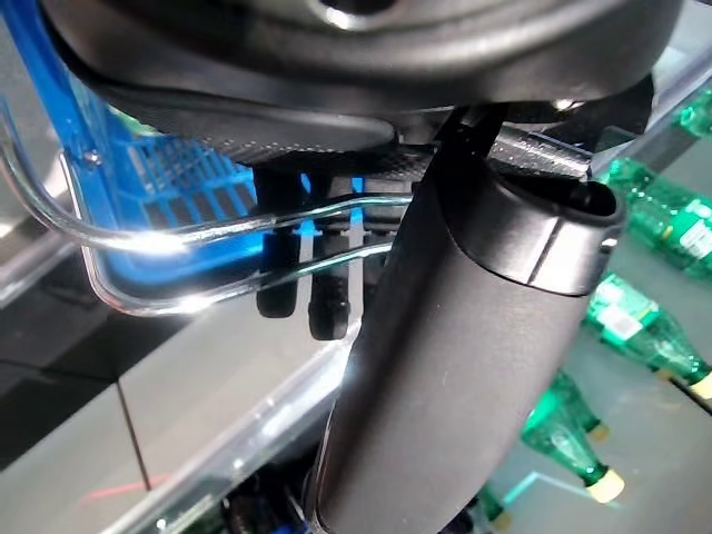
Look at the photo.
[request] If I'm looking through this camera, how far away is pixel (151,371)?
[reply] Pixel (151,371) appears at a camera distance of 73.9 cm.
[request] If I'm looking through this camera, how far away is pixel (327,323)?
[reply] Pixel (327,323) appears at a camera distance of 16.5 cm.
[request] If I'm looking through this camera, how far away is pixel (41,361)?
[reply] Pixel (41,361) appears at a camera distance of 62.2 cm.
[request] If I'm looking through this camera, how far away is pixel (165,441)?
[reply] Pixel (165,441) appears at a camera distance of 66.1 cm.
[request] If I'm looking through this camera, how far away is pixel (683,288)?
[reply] Pixel (683,288) appears at a camera distance of 56.6 cm.
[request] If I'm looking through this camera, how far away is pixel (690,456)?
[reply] Pixel (690,456) appears at a camera distance of 48.3 cm.
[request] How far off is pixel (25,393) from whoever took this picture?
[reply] The scene depth at pixel (25,393) is 64.2 cm.
